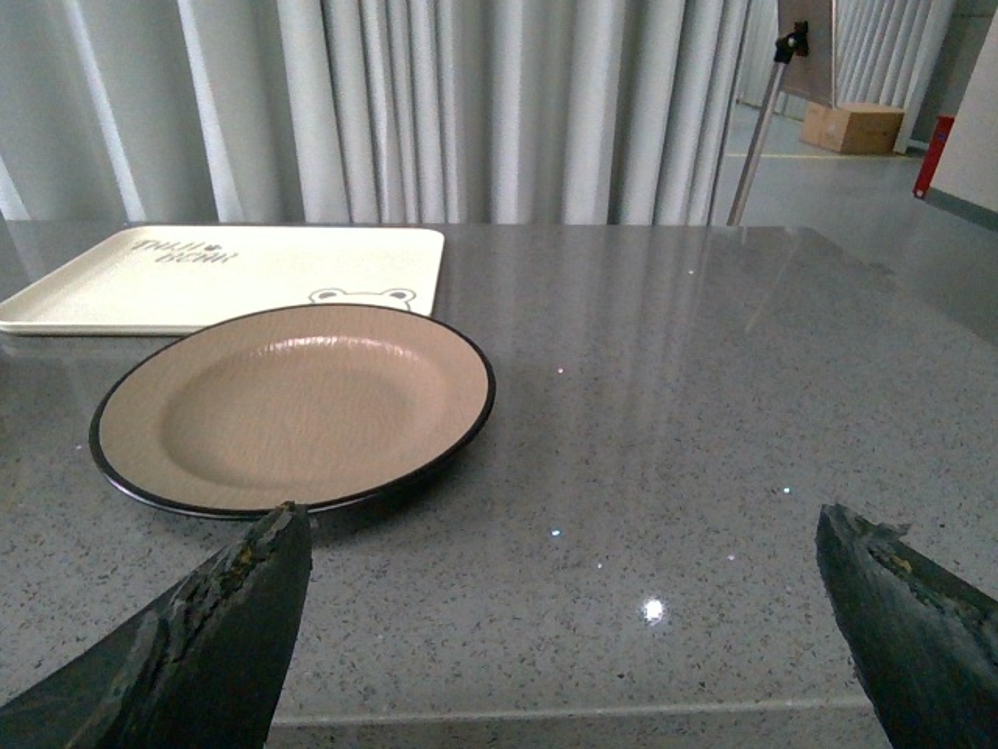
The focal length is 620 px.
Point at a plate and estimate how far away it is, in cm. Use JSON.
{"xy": [320, 406], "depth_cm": 40.6}
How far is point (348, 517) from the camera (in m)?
0.339
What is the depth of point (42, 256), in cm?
68.8
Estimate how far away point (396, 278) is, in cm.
63.5
